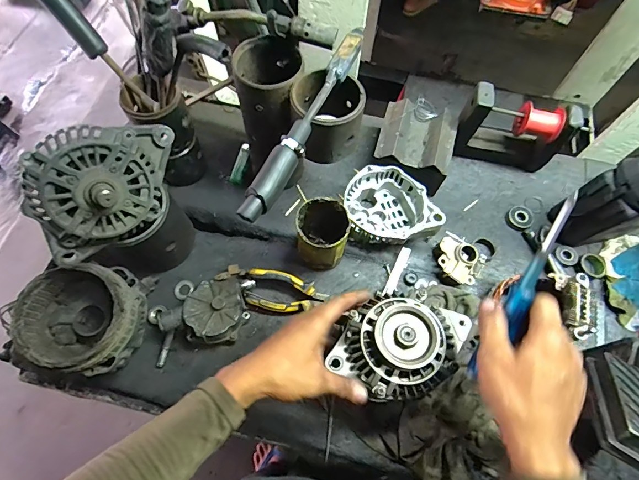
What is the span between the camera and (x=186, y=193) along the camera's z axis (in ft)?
2.058

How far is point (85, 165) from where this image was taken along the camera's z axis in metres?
0.400

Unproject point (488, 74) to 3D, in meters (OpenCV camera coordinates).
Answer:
(1.013, -0.991, 2.213)

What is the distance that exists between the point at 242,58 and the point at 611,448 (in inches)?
21.43

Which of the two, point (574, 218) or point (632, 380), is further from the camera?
point (574, 218)

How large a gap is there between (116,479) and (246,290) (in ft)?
0.955

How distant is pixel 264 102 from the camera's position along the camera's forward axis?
1.529 feet

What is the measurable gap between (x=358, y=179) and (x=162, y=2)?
1.147ft

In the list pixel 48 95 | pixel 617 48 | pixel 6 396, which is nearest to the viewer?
pixel 617 48

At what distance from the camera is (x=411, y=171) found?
1.938ft

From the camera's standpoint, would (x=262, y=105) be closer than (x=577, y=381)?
No

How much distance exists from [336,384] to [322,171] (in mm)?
390

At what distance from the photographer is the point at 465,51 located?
221.0 cm

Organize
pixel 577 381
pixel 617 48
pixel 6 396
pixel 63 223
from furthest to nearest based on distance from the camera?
pixel 6 396, pixel 617 48, pixel 63 223, pixel 577 381

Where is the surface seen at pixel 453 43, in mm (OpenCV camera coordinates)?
(803, -1176, 2219)

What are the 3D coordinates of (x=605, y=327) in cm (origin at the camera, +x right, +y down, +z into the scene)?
(44.4, 13.6, 57.5)

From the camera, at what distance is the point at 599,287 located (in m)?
0.591

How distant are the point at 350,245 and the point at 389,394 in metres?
0.261

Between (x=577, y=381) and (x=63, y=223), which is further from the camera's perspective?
(x=63, y=223)

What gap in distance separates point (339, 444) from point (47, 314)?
43.9 centimetres

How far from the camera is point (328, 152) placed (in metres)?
0.467

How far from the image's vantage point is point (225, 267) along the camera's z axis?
0.593 m

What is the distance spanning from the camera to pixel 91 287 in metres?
0.529
